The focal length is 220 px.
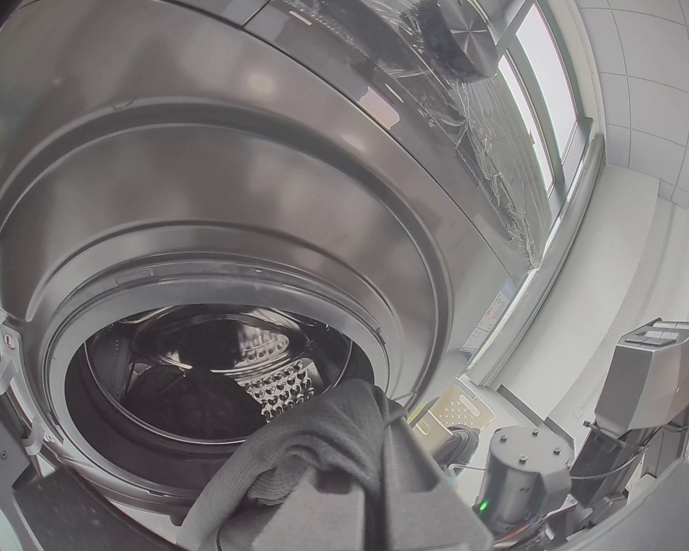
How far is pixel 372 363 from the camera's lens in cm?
18.7

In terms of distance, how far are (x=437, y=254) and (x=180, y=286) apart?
162mm

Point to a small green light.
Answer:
(482,505)

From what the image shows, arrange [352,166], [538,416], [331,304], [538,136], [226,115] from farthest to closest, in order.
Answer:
[538,416], [538,136], [331,304], [352,166], [226,115]

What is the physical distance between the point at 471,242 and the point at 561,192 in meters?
2.350

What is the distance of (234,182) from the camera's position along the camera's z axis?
93 mm

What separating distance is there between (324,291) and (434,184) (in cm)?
9.3

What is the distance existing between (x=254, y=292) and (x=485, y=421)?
0.905 metres

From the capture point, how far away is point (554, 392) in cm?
133.3

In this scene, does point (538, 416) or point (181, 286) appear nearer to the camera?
point (181, 286)

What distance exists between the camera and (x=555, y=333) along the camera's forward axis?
1.443 metres

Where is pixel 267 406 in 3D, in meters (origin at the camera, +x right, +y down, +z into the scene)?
(-0.170, 0.277, 0.426)

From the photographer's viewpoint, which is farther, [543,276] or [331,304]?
[543,276]

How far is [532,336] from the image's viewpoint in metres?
1.592

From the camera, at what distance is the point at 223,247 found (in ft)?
0.334

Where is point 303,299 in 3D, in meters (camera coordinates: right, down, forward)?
(-0.023, 0.013, 0.126)

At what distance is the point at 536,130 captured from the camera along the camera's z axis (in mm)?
1038

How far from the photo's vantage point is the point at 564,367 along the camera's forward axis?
1.321m
